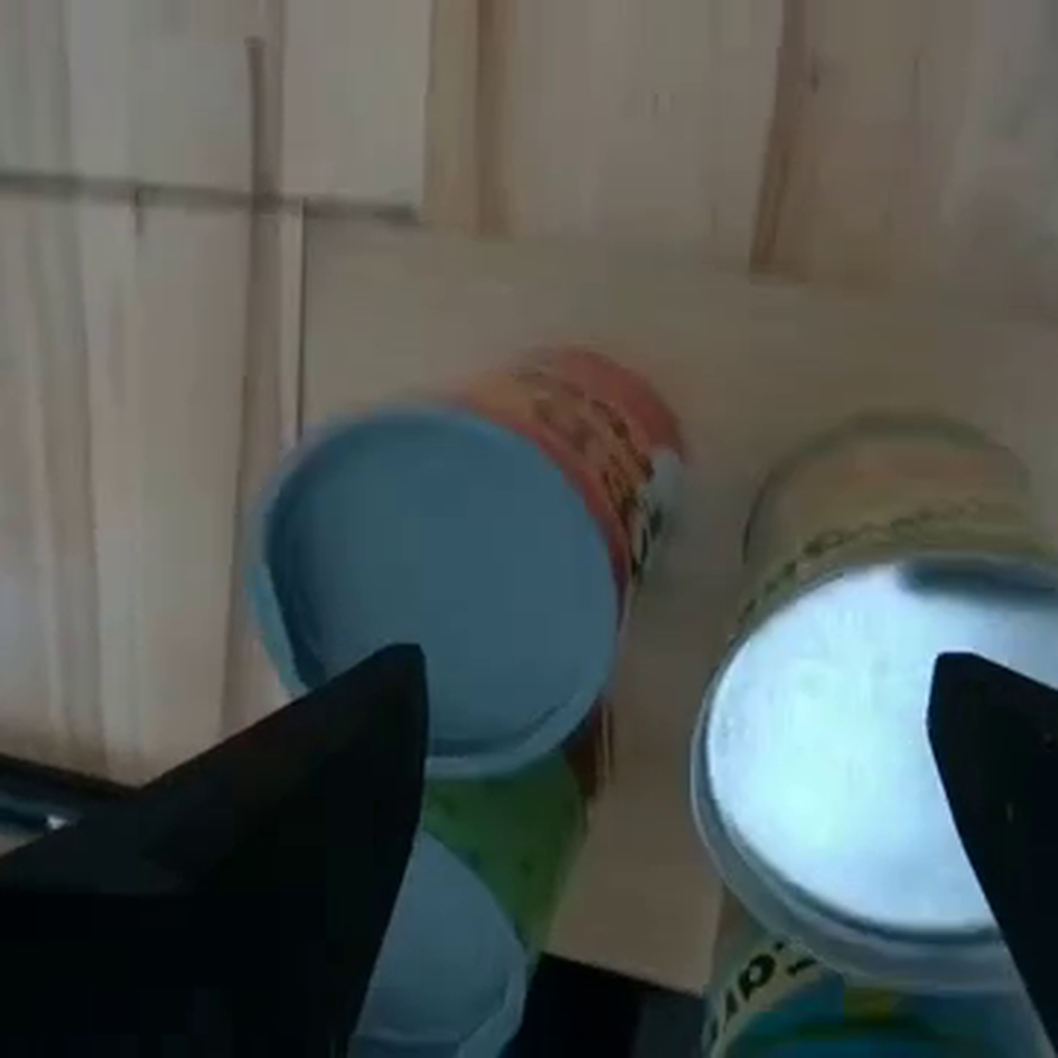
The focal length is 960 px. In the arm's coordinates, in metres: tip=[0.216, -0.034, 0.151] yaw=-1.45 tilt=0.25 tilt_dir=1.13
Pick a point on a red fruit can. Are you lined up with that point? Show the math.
Red fruit can: at (448, 592)
Spot straight below the gripper: (728, 632)
Error right in the picture ≈ -0.048 m
Error up in the picture ≈ -0.001 m
Picture right, in the arm's axes = (cos(yaw), sin(yaw)) = (cos(-1.45), sin(-1.45)) = (0.121, -0.993)
Picture up, in the arm's axes = (-sin(yaw), cos(yaw)) = (0.993, 0.121)
Move = error right * picture right + error up * picture up = -0.048 * (0.121, -0.993) + (-0.001) * (0.993, 0.121) = (-0.007, 0.048) m
New position = tip + move = (0.216, -0.034) + (-0.007, 0.048) = (0.209, 0.014) m
Distance to move = sqrt((-0.007)^2 + 0.048^2) = 0.049 m
Lined up (within 0.02 m)? 0.049 >= 0.02, so no
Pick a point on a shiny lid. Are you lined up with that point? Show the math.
Shiny lid: at (833, 742)
Spot straight below the gripper: (728, 632)
Error right in the picture ≈ 0.015 m
Error up in the picture ≈ -0.016 m
Picture right, in the arm's axes = (cos(yaw), sin(yaw)) = (cos(-1.45), sin(-1.45)) = (0.121, -0.993)
Picture up, in the arm's axes = (-sin(yaw), cos(yaw)) = (0.993, 0.121)
Move = error right * picture right + error up * picture up = 0.015 * (0.121, -0.993) + (-0.016) * (0.993, 0.121) = (-0.014, -0.017) m
New position = tip + move = (0.216, -0.034) + (-0.014, -0.017) = (0.202, -0.051) m
Distance to move = sqrt((-0.014)^2 + (-0.017)^2) = 0.022 m
Lined up (within 0.02 m)? 0.022 >= 0.02, so no
